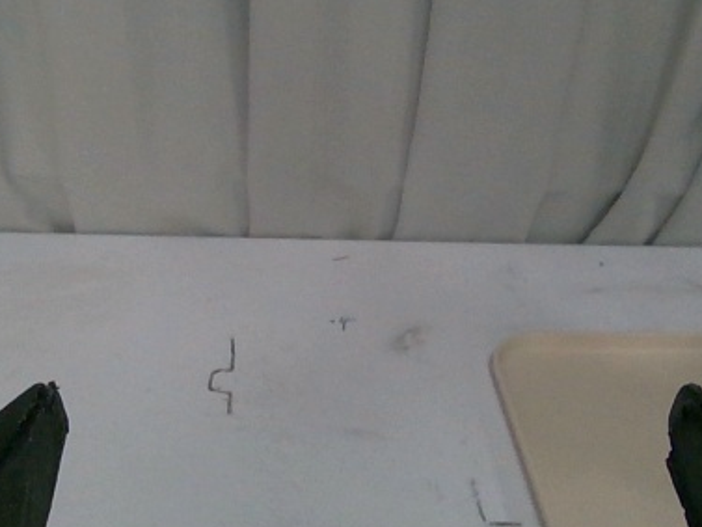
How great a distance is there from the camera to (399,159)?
0.56 metres

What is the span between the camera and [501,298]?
1.869ft

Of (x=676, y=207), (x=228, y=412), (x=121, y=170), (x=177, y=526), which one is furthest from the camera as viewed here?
(x=676, y=207)

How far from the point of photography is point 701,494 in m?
0.10

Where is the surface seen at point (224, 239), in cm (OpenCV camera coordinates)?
(-10.6, -2.0, 61.5)

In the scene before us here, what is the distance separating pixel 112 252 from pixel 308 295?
0.17 meters

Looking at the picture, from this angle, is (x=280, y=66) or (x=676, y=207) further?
(x=676, y=207)

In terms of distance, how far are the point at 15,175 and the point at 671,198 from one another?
51.8cm

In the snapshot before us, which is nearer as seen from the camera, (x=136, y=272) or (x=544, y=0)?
(x=544, y=0)

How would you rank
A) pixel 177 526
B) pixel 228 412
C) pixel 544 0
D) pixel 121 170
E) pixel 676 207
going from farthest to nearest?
1. pixel 676 207
2. pixel 121 170
3. pixel 544 0
4. pixel 228 412
5. pixel 177 526

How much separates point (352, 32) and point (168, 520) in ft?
1.05

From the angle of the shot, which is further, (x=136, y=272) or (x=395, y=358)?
(x=136, y=272)

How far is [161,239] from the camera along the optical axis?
608mm

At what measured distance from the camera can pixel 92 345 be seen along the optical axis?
491 millimetres

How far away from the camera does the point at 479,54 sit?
0.51 m

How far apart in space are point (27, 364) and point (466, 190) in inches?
13.58

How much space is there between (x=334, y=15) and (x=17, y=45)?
219 mm

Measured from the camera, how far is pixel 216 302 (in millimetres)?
541

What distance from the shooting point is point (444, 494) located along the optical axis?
0.41 m

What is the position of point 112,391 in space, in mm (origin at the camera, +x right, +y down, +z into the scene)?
(-149, 80, 455)

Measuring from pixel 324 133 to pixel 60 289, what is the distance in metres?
0.23

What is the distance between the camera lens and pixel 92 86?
0.50m

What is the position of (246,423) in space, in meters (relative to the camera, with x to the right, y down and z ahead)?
(-0.062, 0.095, 0.441)
